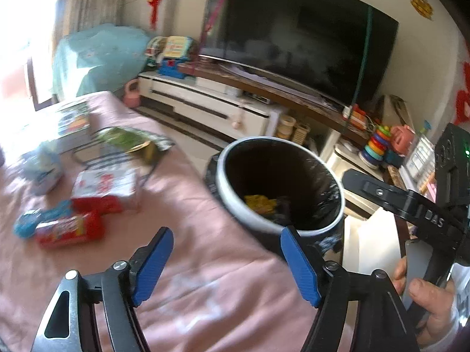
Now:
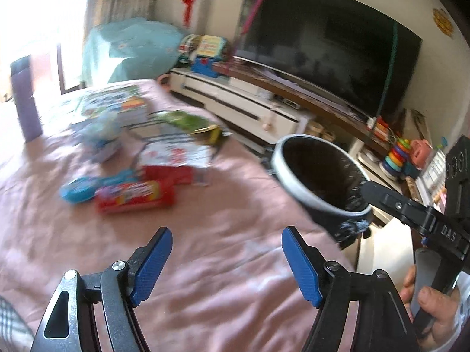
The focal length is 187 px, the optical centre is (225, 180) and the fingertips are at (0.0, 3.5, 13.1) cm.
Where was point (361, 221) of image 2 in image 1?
[327, 239]
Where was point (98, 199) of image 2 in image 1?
[38, 236]
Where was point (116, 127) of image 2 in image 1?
[51, 157]
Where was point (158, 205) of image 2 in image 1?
[86, 239]
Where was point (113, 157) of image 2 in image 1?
[56, 186]
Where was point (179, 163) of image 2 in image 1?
[104, 192]
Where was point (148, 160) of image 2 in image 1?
[78, 191]
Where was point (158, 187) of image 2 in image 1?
[82, 222]
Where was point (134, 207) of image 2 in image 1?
[66, 243]
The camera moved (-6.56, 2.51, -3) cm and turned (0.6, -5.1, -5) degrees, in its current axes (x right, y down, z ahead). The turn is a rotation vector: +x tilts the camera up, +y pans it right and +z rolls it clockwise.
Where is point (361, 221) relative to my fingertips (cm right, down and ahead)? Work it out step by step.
Match in image 1: (327, 239)
Lens distortion: large, but it has little effect on this depth
With the camera's turn undone = (327, 239) rotated by (-0.6, 5.1, 5) degrees = (344, 254)
Parallax in y = 254 - 221 = 33 px
Pixels from centre = 254 - 180 = 74 px
Depth = (focal length · move down - pixels from centre · move ahead) / parallax = (187 · 2.51 - 74 · (-3)) / 33 = (469.37 - (-222)) / 33 = 691.37 / 33 = 21.0 cm
Right of the camera ≈ 19.6 cm
Down from the camera ≈ 5.9 cm
From the fingertips = (right, down, depth) - fingertips = (19.6, 5.9, 21.0) - (0.0, 3.5, 13.1) = (19.6, 2.4, 7.9) cm
Between the fingers? no
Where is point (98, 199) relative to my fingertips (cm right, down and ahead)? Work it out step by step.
Match in image 1: (38, 236)
Lens distortion: too large to triangulate
Estimated depth ≈ 16.6 cm
Right of the camera ≈ -13.5 cm
Down from the camera ≈ 2.0 cm
From the fingertips = (right, down, depth) - fingertips = (-13.5, 2.0, 16.6) - (0.0, 3.5, 13.1) = (-13.5, -1.5, 3.5) cm
Between the fingers? no
